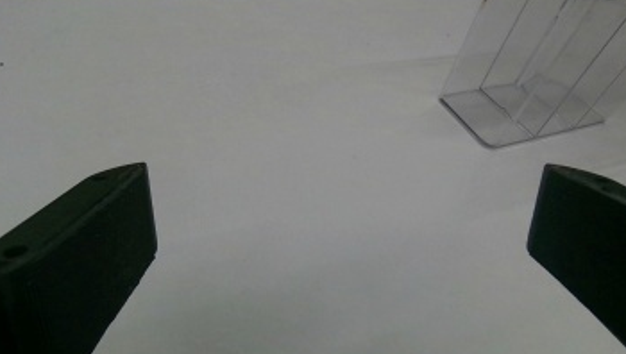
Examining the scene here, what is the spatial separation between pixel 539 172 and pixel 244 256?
19.4cm

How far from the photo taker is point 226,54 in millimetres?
284

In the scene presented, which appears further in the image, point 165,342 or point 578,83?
point 578,83

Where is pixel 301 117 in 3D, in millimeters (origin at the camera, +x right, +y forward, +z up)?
(-7, 248, 38)

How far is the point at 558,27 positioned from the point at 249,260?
19.1cm

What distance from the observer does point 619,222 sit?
7.1cm

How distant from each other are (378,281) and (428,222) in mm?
48

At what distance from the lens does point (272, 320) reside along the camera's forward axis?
0.158 meters

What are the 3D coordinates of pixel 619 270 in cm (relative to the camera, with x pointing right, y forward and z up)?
(5.7, 7.2, -1.8)

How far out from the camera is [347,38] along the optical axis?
32.7 centimetres

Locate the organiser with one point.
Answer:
(555, 58)

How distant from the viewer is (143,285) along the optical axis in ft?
0.524

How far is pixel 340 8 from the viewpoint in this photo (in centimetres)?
36.6

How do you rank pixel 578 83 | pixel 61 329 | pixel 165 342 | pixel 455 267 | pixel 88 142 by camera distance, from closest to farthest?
pixel 61 329 < pixel 165 342 < pixel 455 267 < pixel 88 142 < pixel 578 83

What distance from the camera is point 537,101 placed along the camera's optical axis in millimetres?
231

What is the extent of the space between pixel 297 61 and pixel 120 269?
0.790ft

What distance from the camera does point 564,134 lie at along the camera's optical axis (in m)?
0.278
